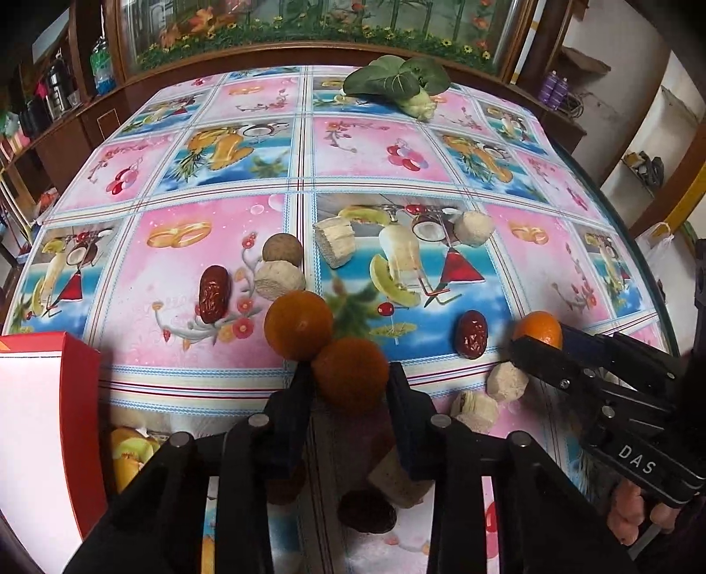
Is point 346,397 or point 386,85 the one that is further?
point 386,85

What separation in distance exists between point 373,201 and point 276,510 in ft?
0.663

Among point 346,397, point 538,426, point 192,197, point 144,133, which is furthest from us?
point 144,133

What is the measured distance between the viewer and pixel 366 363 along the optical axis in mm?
104

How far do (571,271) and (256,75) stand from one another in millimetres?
512

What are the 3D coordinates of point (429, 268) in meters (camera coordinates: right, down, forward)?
(0.051, -0.019, 0.169)

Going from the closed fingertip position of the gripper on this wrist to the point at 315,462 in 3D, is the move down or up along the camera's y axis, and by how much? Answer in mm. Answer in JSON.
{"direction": "down", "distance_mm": 40}

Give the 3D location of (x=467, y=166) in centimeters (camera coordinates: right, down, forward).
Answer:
(12.5, -14.1, 24.6)

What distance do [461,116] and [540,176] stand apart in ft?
0.513

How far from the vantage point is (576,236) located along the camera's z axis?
225mm

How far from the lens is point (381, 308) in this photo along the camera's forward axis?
0.495 ft

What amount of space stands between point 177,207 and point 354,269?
14.8cm

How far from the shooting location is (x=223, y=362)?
0.125 m

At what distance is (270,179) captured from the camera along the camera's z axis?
0.195 meters

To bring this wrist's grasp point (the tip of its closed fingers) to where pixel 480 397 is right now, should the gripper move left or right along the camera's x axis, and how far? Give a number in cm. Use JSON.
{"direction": "right", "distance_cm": 6.2}

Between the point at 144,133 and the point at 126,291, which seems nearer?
the point at 126,291

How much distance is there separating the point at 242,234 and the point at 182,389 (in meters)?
0.103

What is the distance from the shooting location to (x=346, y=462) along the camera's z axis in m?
0.109

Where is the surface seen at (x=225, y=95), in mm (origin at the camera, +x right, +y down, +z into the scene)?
(-186, -302, 288)

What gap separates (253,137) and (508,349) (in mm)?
288

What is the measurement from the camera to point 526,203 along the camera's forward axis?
231 millimetres

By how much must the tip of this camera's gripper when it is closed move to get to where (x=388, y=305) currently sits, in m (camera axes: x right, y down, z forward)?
(0.022, -0.031, 0.022)

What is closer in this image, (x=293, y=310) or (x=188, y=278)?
(x=293, y=310)

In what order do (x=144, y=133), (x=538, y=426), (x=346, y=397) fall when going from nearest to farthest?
(x=346, y=397)
(x=538, y=426)
(x=144, y=133)

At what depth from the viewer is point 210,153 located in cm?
21.0

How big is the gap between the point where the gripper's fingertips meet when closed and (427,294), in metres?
0.066

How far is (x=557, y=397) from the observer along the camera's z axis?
0.133 metres
